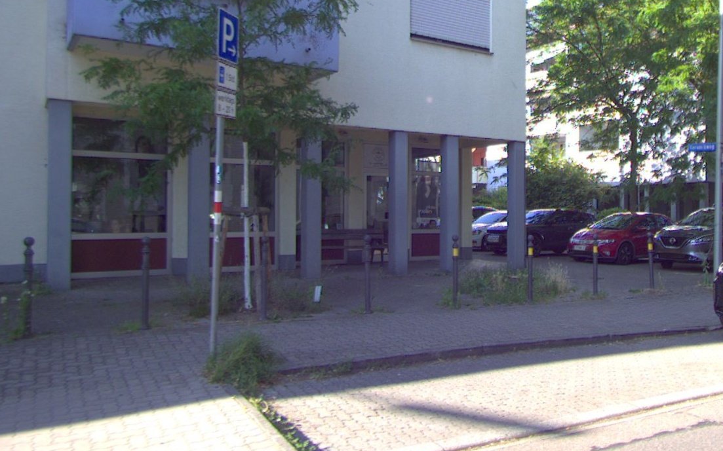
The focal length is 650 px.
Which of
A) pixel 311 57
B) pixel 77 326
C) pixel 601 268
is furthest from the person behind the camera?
pixel 601 268

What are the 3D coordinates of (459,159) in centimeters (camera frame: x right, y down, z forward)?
(256, -166, 1653)

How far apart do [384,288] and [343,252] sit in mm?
3634

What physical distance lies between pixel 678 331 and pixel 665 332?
0.88 ft

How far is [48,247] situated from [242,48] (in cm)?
426

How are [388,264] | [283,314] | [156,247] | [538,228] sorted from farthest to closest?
[538,228] > [388,264] > [156,247] > [283,314]

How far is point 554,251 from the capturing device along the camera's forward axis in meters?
21.9

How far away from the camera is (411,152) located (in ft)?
59.8

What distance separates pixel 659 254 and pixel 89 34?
44.1ft

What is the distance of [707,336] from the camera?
27.7 feet

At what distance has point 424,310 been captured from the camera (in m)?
9.53

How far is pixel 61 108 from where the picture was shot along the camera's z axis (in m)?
10.3

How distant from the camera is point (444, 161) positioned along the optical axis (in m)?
13.8

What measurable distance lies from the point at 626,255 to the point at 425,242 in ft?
19.9

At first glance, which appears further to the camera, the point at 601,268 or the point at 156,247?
the point at 601,268

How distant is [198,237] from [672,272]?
34.8 feet

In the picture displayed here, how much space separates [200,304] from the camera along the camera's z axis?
29.8ft

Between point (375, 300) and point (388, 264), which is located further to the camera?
point (388, 264)

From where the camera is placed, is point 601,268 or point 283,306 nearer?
point 283,306

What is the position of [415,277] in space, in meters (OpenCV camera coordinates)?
(1.13, 1.02, 13.05)

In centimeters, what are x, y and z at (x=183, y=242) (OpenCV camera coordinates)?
(-301, 27, 1147)

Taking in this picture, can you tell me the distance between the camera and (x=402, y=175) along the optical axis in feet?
51.3

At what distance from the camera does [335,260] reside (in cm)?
1493
